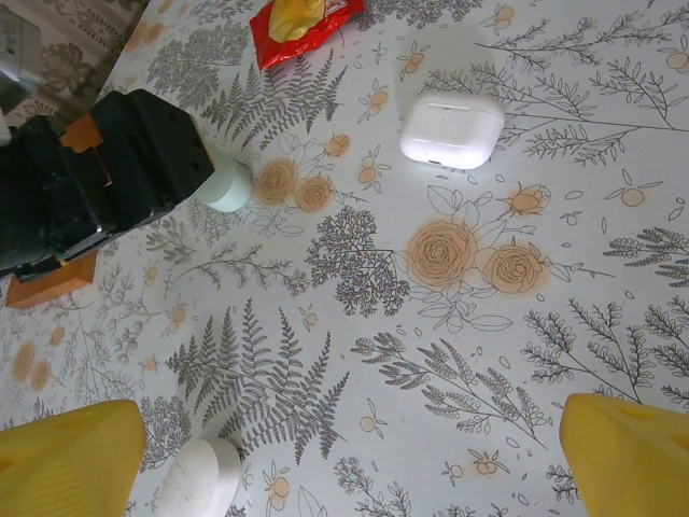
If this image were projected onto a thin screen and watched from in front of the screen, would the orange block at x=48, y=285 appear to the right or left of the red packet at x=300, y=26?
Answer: Left.
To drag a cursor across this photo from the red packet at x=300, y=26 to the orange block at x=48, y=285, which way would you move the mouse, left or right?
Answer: Left.
